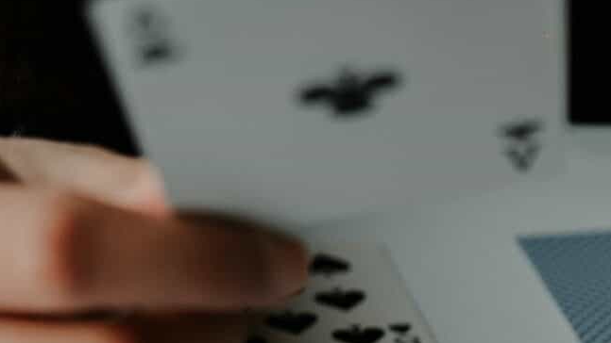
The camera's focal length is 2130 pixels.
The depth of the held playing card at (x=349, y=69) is 37.7 centimetres.
